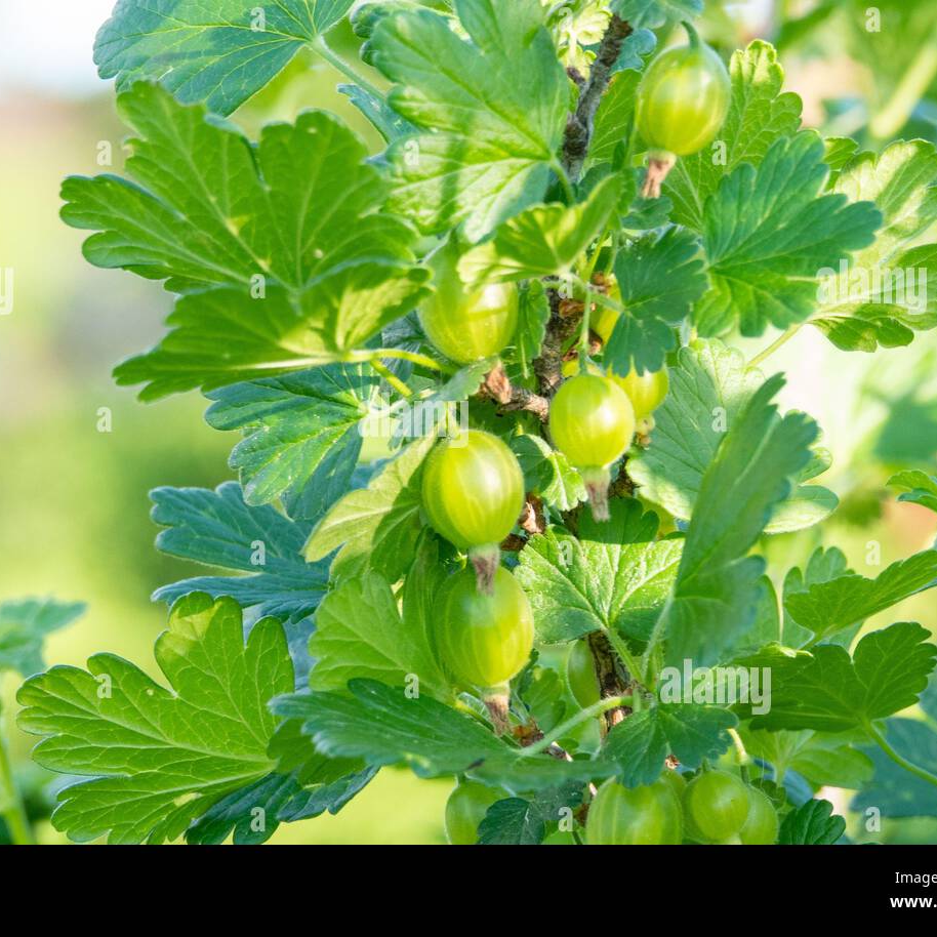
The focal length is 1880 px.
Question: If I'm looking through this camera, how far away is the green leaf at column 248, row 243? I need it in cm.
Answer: approximately 26.0 cm

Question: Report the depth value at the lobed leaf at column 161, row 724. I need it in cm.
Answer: approximately 29.4 cm

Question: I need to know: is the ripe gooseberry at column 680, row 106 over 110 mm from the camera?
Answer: yes

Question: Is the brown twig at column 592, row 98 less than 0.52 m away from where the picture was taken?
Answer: yes

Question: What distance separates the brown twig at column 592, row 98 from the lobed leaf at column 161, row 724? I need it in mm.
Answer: approximately 117 mm

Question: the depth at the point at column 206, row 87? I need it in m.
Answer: approximately 0.296 m

